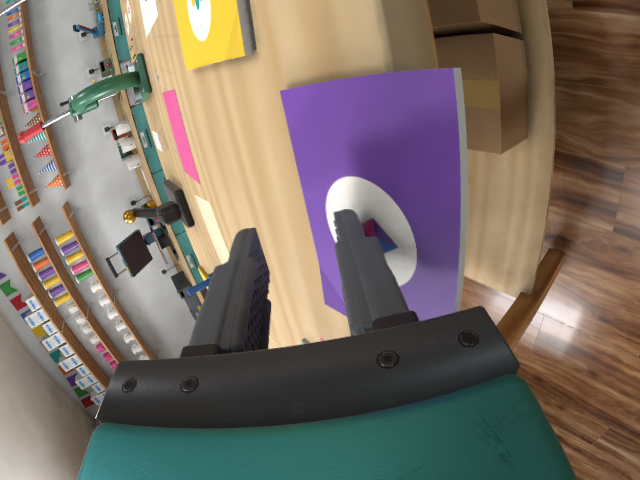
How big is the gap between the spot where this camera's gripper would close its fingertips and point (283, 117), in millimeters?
79

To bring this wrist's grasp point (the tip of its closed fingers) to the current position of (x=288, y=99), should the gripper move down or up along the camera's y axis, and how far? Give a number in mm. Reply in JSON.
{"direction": "up", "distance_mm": 77}

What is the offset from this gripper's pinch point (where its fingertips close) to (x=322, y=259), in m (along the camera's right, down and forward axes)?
(0.011, 0.011, 0.051)

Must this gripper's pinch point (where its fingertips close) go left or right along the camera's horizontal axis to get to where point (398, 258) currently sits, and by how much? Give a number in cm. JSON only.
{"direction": "right", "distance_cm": 4.6}

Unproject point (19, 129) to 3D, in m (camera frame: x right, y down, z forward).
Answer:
(-2.222, -0.817, 1.440)

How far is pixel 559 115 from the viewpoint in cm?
63.7

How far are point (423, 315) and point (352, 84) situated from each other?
10.9 centimetres

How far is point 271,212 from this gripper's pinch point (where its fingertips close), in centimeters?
10.8

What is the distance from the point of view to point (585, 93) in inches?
21.39

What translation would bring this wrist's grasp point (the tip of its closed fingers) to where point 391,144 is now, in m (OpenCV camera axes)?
(0.037, -0.038, -0.040)

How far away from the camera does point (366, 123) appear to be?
0.119m

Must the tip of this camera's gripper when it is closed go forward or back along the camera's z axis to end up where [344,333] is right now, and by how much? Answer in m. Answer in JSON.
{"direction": "forward", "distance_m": 0.088}

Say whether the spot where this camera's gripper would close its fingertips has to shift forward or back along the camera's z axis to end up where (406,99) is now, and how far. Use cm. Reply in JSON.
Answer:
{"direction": "back", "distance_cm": 5.6}

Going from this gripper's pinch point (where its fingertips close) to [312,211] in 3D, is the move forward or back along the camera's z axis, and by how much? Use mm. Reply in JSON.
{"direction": "forward", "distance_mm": 33}

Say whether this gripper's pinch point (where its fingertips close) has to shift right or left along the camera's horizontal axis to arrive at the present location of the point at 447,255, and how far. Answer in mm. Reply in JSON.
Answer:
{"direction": "right", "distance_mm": 59}

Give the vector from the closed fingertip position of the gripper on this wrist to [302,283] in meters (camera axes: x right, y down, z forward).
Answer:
(-0.005, 0.036, 0.114)

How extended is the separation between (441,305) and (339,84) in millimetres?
105

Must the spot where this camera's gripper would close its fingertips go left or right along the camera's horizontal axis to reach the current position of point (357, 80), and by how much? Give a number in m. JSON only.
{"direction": "right", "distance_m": 0.025}

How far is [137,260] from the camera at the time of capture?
2003mm

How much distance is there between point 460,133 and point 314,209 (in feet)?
0.354
